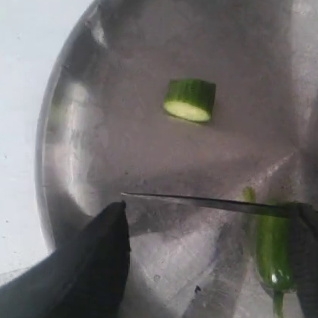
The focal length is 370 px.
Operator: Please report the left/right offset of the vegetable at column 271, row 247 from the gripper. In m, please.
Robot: 0.027 m to the right
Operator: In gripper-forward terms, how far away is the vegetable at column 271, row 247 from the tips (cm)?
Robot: approximately 3.2 cm
